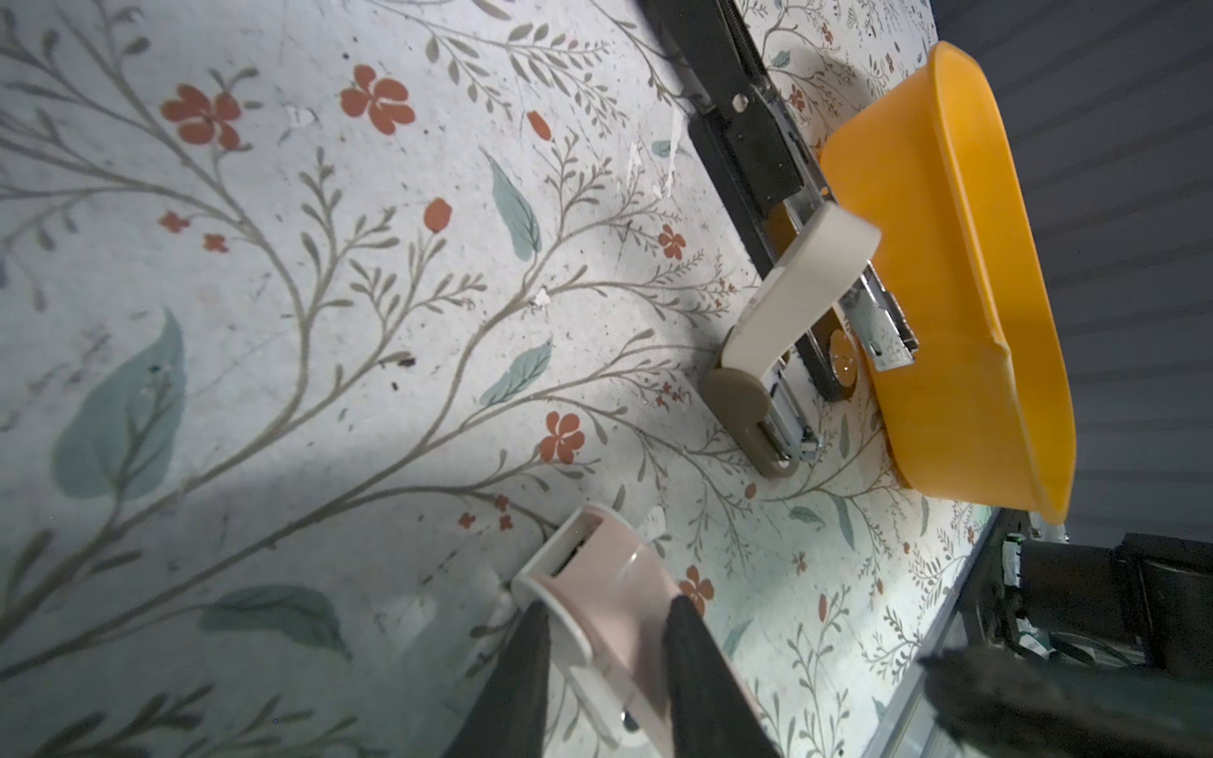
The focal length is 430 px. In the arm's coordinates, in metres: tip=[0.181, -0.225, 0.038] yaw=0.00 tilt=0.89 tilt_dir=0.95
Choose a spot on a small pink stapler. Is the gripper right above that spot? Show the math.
Small pink stapler: at (604, 591)
Spot straight below the gripper: (603, 625)
Gap right in the image: about -0.001 m
Gap up in the image: about 0.006 m
Image right, in the arm's axes = (cos(yaw), sin(yaw)) = (cos(0.00), sin(0.00)) = (1.000, 0.000)
Image up, in the arm's axes = (-sin(yaw), cos(yaw)) = (0.000, 1.000)
Move = gap right * image right + gap up * image up = -0.001 * (1.000, 0.000) + 0.006 * (0.000, 1.000) = (-0.001, 0.006) m
Target = tip + move = (0.181, -0.225) + (-0.001, 0.006) = (0.180, -0.219) m
Length of the move = sqrt((-0.001)^2 + 0.006^2) = 0.006 m
Lined up (within 0.02 m)? 0.006 < 0.02, so yes
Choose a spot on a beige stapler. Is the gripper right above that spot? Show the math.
Beige stapler: at (798, 289)
Spot straight below the gripper: (603, 625)
Gap right in the image: about 0.045 m
Gap up in the image: about 0.075 m
Image right, in the arm's axes = (cos(yaw), sin(yaw)) = (cos(0.00), sin(0.00)) = (1.000, 0.000)
Image up, in the arm's axes = (-sin(yaw), cos(yaw)) = (0.000, 1.000)
Move = gap right * image right + gap up * image up = 0.045 * (1.000, 0.000) + 0.075 * (0.000, 1.000) = (0.045, 0.075) m
Target = tip + move = (0.181, -0.225) + (0.045, 0.075) = (0.226, -0.150) m
Length of the move = sqrt(0.045^2 + 0.075^2) = 0.087 m
Lined up (within 0.02 m)? 0.087 >= 0.02, so no
